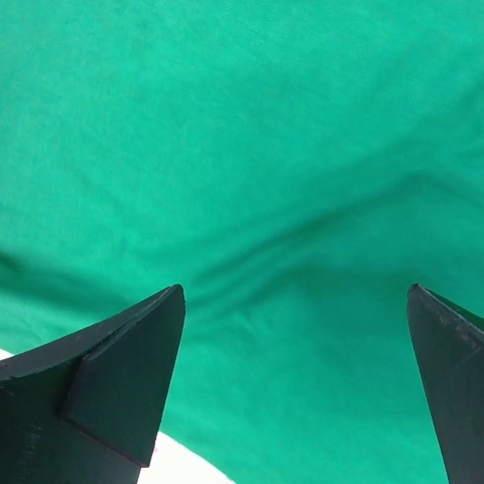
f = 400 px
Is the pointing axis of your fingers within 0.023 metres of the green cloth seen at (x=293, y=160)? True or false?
True.
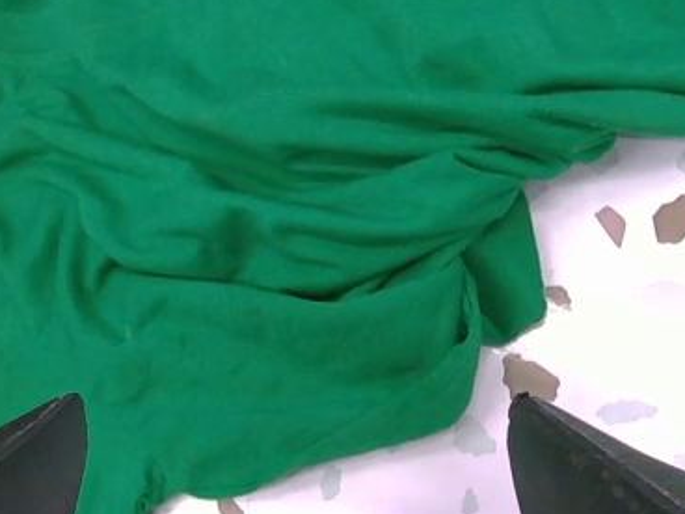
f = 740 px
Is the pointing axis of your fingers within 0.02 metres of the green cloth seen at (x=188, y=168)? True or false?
False.
